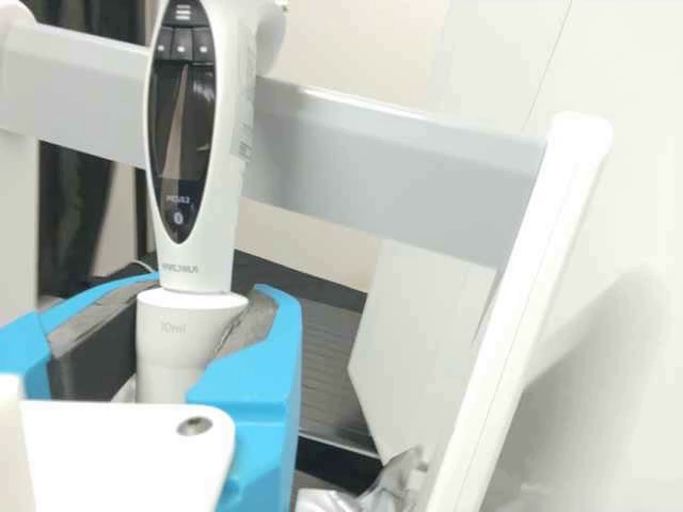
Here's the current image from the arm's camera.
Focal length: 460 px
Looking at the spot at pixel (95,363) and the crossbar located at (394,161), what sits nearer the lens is the spot at pixel (95,363).
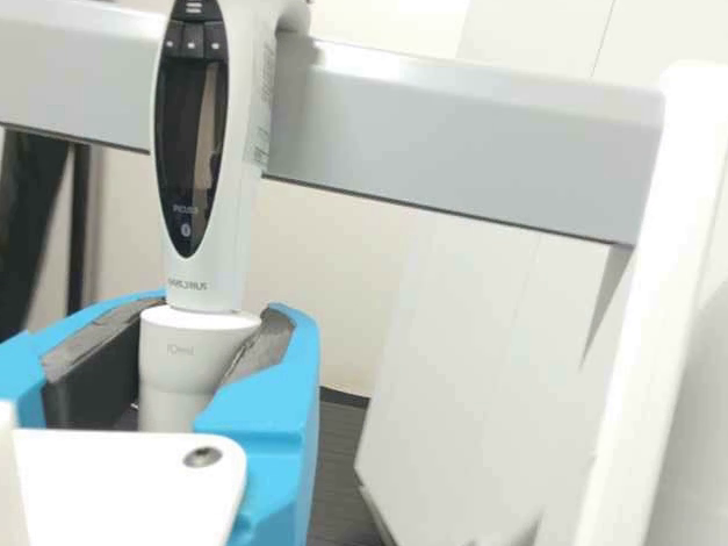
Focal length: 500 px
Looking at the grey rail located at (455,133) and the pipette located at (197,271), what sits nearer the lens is the pipette.
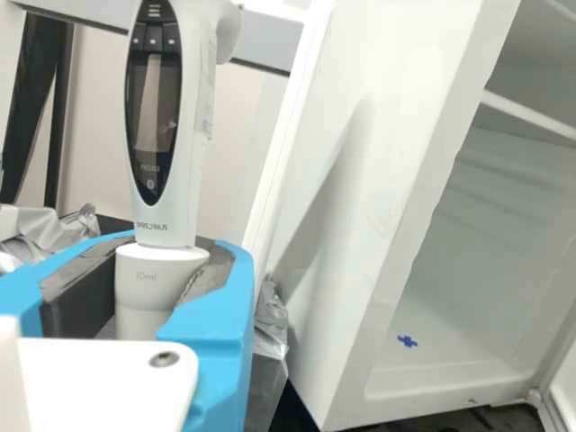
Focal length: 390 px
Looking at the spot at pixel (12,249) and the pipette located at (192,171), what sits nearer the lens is the pipette located at (192,171).
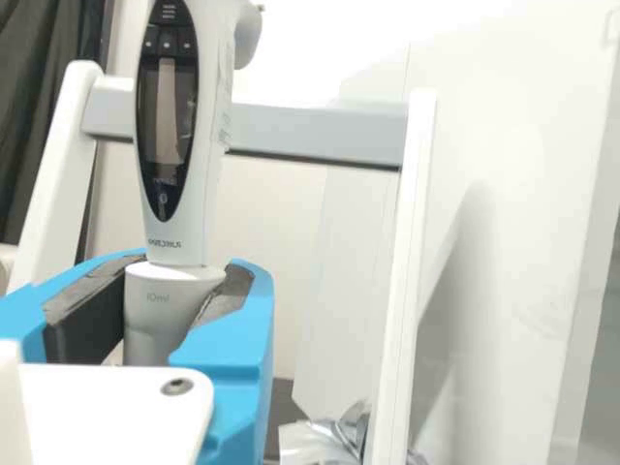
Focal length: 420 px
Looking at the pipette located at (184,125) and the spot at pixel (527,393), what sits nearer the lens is the pipette located at (184,125).
